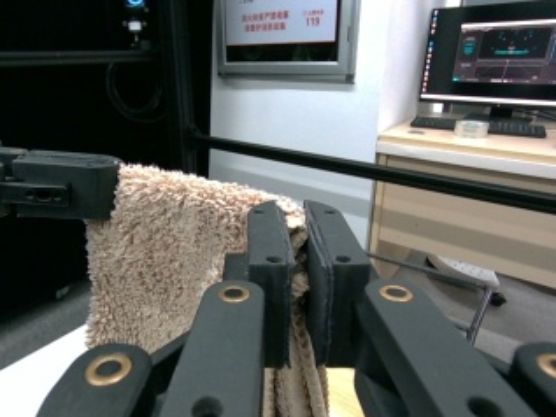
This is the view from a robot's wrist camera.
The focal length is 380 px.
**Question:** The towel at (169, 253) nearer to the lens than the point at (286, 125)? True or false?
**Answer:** True.

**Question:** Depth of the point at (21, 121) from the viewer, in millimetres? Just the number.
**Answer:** 1178

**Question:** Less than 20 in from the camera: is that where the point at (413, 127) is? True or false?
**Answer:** False.

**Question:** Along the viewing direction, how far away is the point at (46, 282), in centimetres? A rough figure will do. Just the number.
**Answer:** 155

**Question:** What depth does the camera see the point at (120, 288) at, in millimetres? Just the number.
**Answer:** 170

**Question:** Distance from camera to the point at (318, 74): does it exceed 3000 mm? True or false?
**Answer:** False.

